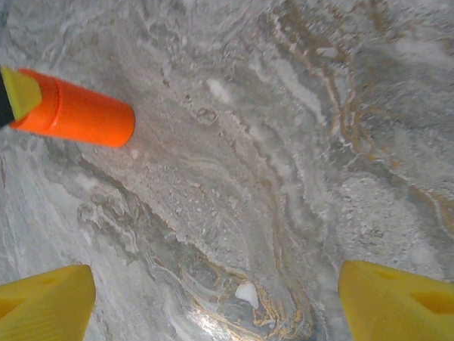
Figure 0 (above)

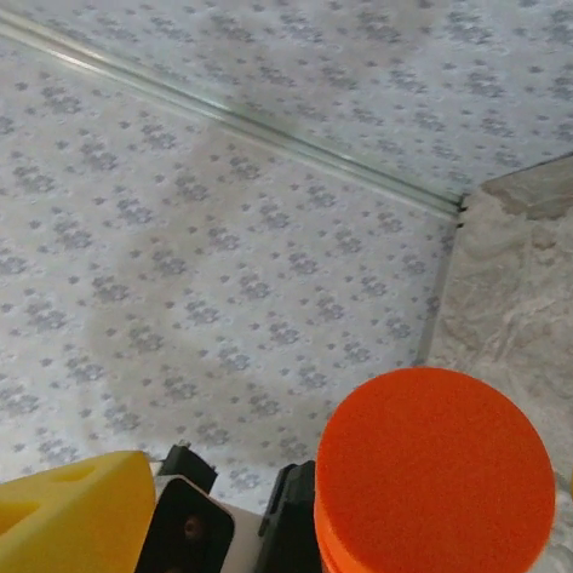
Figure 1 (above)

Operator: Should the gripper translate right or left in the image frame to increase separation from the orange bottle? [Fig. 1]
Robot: Left
